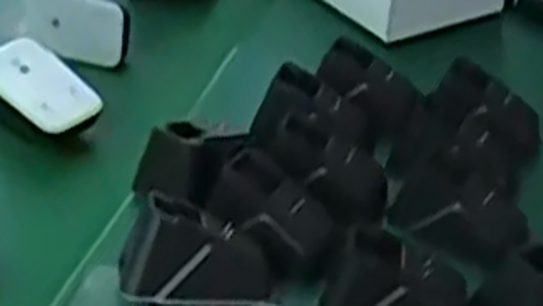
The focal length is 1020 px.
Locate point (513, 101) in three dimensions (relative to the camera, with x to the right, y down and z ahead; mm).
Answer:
(145, -31, 605)

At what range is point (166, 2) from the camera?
2.455 ft

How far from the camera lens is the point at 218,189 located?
50.8cm

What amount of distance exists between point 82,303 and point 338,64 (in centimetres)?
22.9

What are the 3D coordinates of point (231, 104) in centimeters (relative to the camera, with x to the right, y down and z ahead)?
(-2.8, -3.5, 73.5)

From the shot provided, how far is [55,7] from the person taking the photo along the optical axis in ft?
2.193

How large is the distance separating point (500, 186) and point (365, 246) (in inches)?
5.00

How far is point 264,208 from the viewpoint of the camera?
19.61 inches

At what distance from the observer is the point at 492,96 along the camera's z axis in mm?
586

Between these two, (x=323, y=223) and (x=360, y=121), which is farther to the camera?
(x=360, y=121)

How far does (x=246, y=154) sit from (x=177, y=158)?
36 mm

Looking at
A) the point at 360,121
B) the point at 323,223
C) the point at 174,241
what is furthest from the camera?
the point at 360,121

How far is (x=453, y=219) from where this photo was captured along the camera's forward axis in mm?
518

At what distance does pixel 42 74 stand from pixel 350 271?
232 mm

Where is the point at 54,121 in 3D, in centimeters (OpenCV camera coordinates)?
(-12.0, -1.7, 57.6)

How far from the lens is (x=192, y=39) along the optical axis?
0.768 m

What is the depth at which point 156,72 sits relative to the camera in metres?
0.760

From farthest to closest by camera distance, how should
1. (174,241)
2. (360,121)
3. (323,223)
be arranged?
1. (360,121)
2. (323,223)
3. (174,241)

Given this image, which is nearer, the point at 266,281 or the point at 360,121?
the point at 266,281

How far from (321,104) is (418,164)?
71mm

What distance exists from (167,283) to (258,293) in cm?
4.4

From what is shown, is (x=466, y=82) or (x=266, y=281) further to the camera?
(x=466, y=82)

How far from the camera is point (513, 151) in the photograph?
1.929 ft
